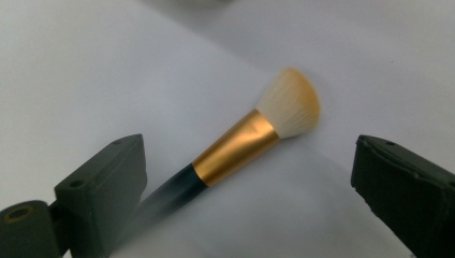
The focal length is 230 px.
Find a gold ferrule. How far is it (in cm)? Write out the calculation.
Location: (248, 139)
Edges: (198, 176), (269, 123)
Size in the image = √((269 - 198)² + (176 - 123)²) = 89 px
Physical size ≈ 4.6 cm
Depth = focal length × physical size / size in the image = 230 × 4.6 / 89 = 11.9 cm
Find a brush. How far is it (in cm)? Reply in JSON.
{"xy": [283, 117], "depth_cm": 11.7}
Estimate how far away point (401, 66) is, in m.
0.129
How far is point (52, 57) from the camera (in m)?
0.168
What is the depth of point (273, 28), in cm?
14.5
